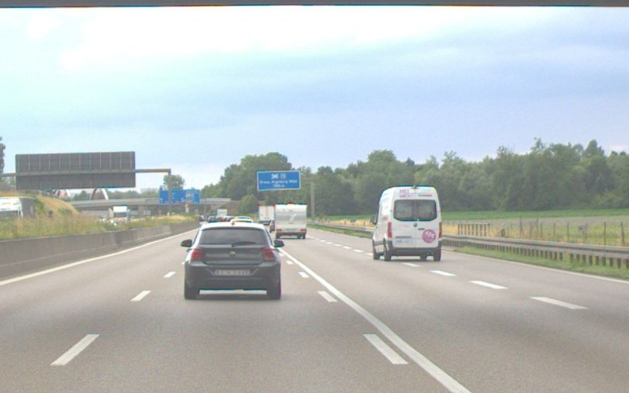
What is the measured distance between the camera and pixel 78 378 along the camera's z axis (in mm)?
22461

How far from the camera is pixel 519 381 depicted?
21.9 meters

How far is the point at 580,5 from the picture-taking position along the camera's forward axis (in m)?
40.3

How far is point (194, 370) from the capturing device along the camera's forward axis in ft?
76.9

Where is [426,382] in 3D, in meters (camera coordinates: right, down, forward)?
(1.01, 1.67, 21.49)

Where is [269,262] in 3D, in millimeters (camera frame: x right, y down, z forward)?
(-800, 1137, 41540)

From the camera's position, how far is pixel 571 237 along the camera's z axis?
77.6 meters

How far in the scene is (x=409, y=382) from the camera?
21.5m

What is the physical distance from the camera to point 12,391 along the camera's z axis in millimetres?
20272

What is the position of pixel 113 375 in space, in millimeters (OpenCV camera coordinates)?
(-1918, 1700, 22626)

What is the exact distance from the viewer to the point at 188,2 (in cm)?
3876

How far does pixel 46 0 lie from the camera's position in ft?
125
